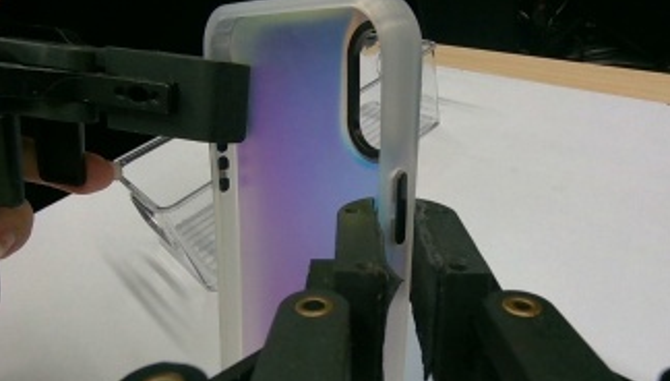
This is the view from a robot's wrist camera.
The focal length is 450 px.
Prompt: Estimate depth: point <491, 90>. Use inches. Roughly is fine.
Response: 17 in

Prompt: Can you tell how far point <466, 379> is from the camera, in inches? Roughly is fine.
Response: 3 in

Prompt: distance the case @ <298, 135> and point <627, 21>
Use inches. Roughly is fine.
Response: 77 in

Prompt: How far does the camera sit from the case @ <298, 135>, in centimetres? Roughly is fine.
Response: 11 cm

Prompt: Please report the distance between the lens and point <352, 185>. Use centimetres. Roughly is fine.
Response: 11 cm

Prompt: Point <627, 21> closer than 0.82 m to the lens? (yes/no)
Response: no

